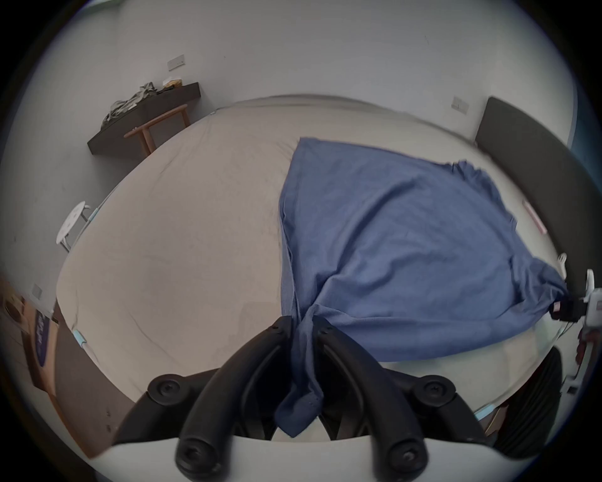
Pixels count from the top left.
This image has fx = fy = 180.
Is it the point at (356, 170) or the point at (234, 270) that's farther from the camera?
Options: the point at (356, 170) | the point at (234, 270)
the point at (356, 170)
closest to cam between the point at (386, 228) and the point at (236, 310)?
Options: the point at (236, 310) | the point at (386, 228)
the point at (236, 310)
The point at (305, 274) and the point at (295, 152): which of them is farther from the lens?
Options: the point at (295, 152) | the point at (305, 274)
the point at (295, 152)
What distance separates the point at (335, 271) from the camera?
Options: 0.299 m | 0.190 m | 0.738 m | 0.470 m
0.190 m
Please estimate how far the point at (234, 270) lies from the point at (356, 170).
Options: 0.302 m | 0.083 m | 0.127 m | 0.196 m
0.302 m
